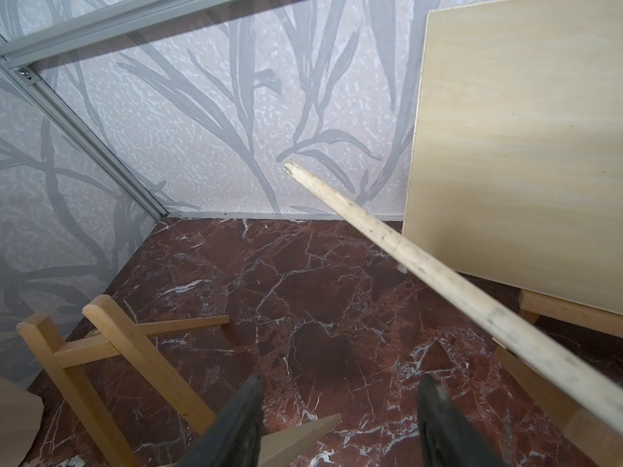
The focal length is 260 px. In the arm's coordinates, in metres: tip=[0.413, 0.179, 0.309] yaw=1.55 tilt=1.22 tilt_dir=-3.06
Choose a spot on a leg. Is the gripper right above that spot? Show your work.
Leg: pixel (41, 334)
Going straight down, the gripper lands at: (401, 461)
Offset right in the image ≈ -0.289 m
Offset up in the image ≈ 0.067 m
Image right, in the arm's axes = (cos(yaw), sin(yaw)) = (cos(1.55), sin(1.55)) = (0.021, 1.000)
Image up, in the arm's axes = (-sin(yaw), cos(yaw)) = (-1.000, 0.021)
Move = offset right * image right + offset up * image up = -0.289 * (0.021, 1.000) + 0.067 * (-1.000, 0.021) = (-0.073, -0.288) m
Target = tip + move = (0.413, 0.179) + (-0.073, -0.288) = (0.340, -0.109) m
Distance to move = sqrt((-0.073)^2 + (-0.288)^2) = 0.297 m
Lined up (within 0.02 m)? 0.297 >= 0.02, so no
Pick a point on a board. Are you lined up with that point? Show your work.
Board: pixel (562, 200)
Going straight down, the gripper lands at: (401, 461)
Offset right in the image ≈ 0.220 m
Offset up in the image ≈ 0.202 m
Image right, in the arm's axes = (cos(yaw), sin(yaw)) = (cos(1.55), sin(1.55)) = (0.021, 1.000)
Image up, in the arm's axes = (-sin(yaw), cos(yaw)) = (-1.000, 0.021)
Move = offset right * image right + offset up * image up = 0.220 * (0.021, 1.000) + 0.202 * (-1.000, 0.021) = (-0.197, 0.224) m
Target = tip + move = (0.413, 0.179) + (-0.197, 0.224) = (0.216, 0.403) m
Distance to move = sqrt((-0.197)^2 + 0.224^2) = 0.298 m
Lined up (within 0.02 m)? 0.298 >= 0.02, so no
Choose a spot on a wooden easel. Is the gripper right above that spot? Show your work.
Wooden easel: pixel (118, 337)
Going straight down, the gripper lands at: (401, 461)
Offset right in the image ≈ -0.221 m
Offset up in the image ≈ 0.065 m
Image right, in the arm's axes = (cos(yaw), sin(yaw)) = (cos(1.55), sin(1.55)) = (0.021, 1.000)
Image up, in the arm's axes = (-sin(yaw), cos(yaw)) = (-1.000, 0.021)
Move = offset right * image right + offset up * image up = -0.221 * (0.021, 1.000) + 0.065 * (-1.000, 0.021) = (-0.070, -0.220) m
Target = tip + move = (0.413, 0.179) + (-0.070, -0.220) = (0.343, -0.041) m
Distance to move = sqrt((-0.070)^2 + (-0.220)^2) = 0.231 m
Lined up (within 0.02 m)? 0.231 >= 0.02, so no
